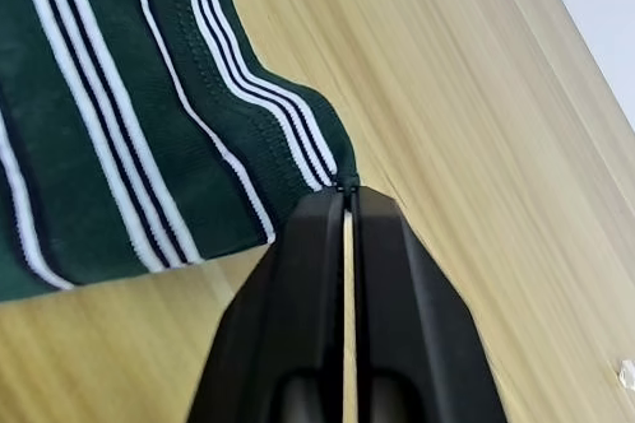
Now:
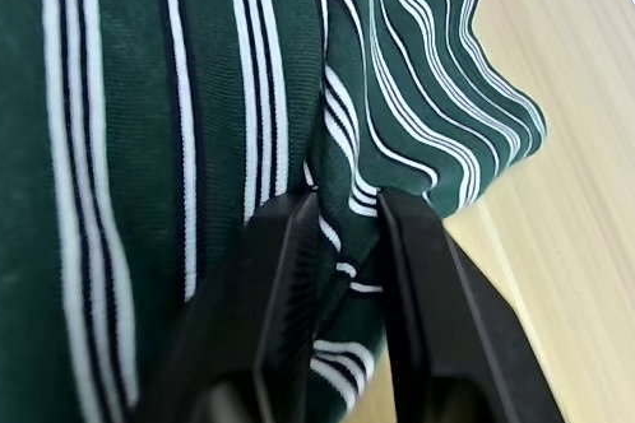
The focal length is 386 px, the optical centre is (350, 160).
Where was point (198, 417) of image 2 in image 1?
on the gripper
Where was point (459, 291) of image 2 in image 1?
on the gripper
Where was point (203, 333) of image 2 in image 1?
on the gripper
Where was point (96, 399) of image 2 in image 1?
out of view
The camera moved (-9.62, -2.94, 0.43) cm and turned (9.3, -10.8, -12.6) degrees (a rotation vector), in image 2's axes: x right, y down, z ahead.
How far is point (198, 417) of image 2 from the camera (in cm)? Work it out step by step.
Same point in image 1: it moves with the camera, so can't triangulate
Depth by eye ≈ 5.0 cm
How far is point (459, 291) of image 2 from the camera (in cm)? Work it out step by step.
Same point in image 1: it moves with the camera, so can't triangulate
Depth by eye ≈ 6.2 cm
